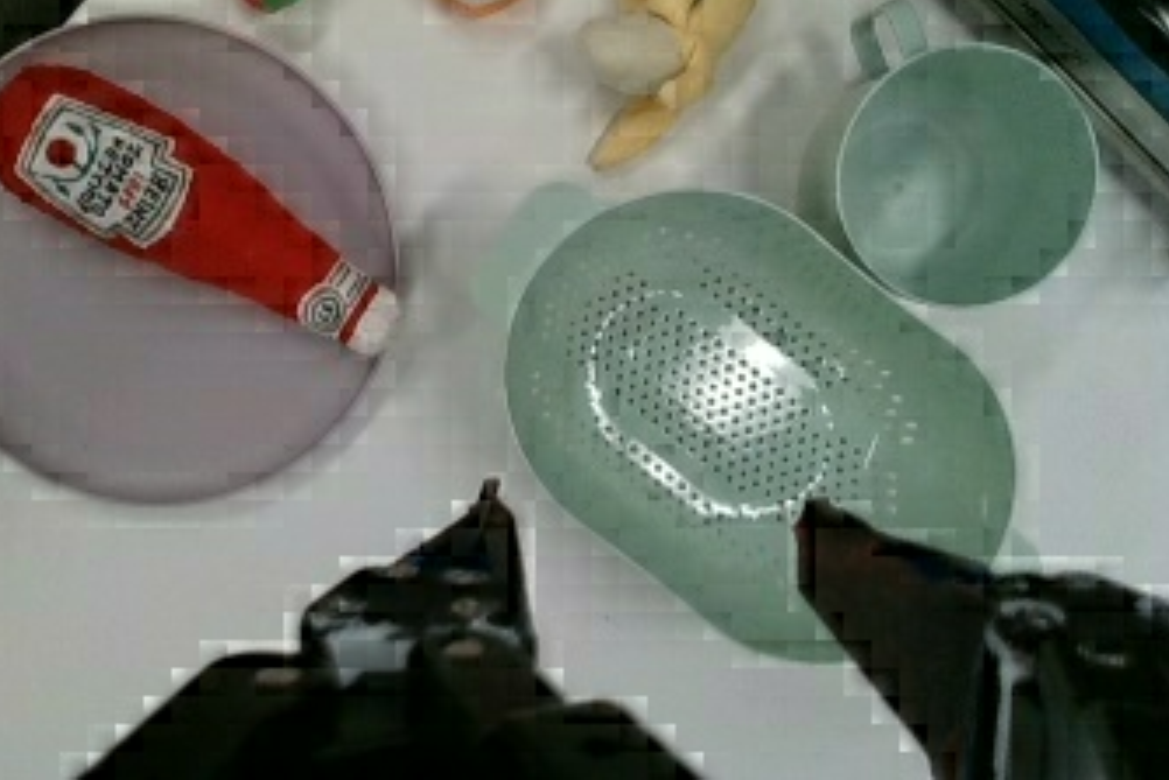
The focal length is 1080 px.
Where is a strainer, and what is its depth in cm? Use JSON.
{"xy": [733, 386], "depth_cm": 54.7}
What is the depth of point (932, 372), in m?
0.502
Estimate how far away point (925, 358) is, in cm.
50.2
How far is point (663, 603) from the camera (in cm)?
58.2
